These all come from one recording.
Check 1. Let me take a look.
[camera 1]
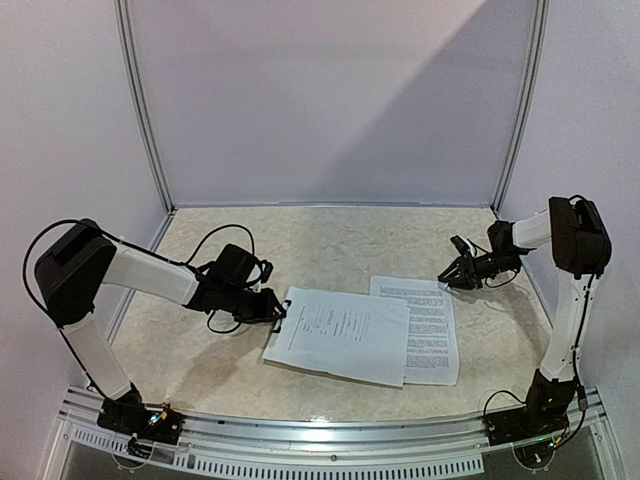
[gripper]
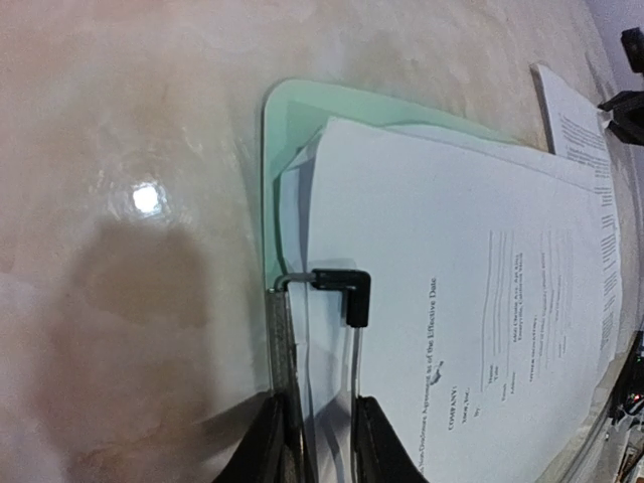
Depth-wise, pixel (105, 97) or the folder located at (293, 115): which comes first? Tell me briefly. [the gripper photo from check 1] Pixel (105, 97) is the nearer one.
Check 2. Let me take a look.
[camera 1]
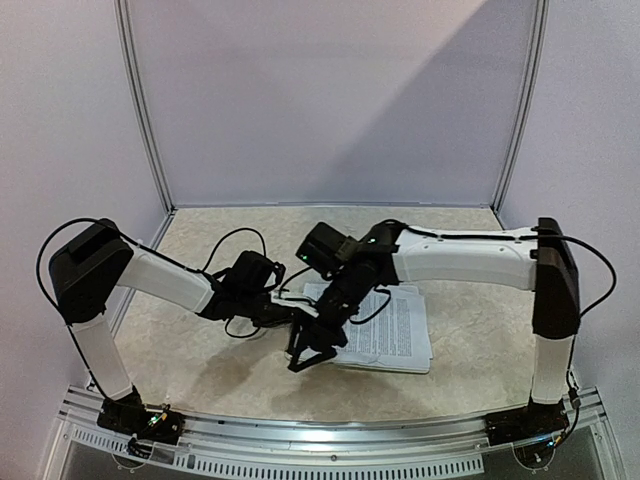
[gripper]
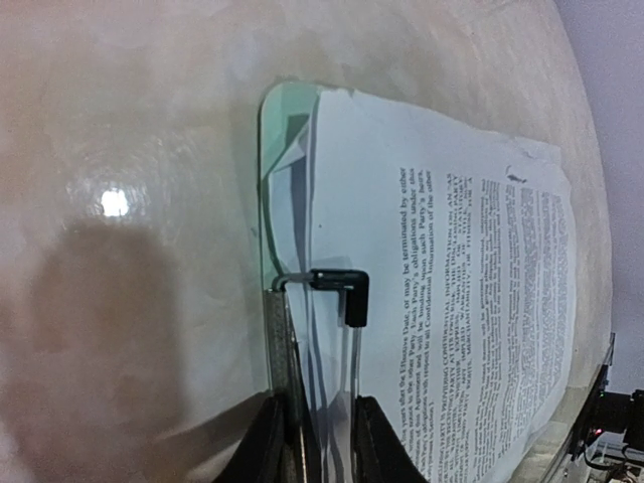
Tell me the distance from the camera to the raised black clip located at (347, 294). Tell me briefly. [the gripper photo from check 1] Looks like 0.099 m.
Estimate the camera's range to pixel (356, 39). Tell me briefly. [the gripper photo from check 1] Looks like 0.120 m.
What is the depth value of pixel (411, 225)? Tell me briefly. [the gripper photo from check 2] Maybe 0.126 m.
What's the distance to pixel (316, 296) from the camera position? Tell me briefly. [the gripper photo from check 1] Its depth is about 0.096 m.
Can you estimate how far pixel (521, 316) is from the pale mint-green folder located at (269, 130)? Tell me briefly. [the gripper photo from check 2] It's about 0.177 m.
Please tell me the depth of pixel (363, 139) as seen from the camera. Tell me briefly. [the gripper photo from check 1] That's 0.110 m.
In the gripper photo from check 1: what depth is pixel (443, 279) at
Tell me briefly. 0.124 m or so.
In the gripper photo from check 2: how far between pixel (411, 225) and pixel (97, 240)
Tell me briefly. Just about 0.104 m.
